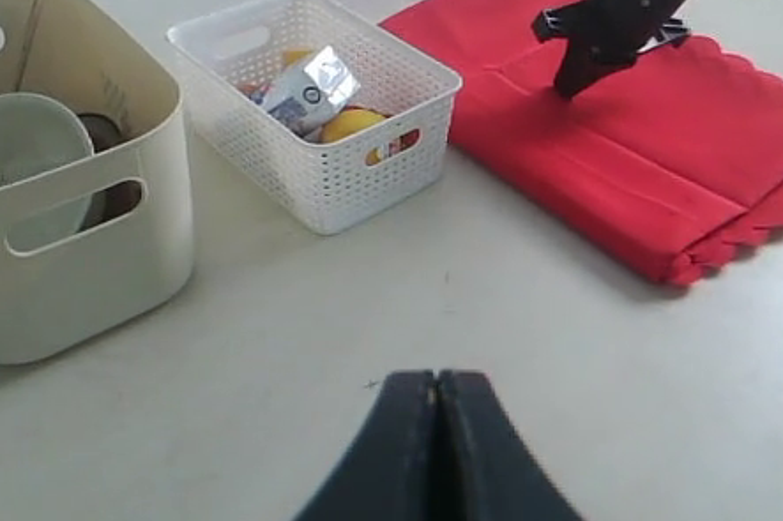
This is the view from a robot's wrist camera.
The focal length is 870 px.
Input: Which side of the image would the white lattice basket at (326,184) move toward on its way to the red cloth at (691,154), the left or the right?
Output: right
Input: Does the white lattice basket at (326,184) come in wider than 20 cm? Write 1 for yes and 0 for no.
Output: 0
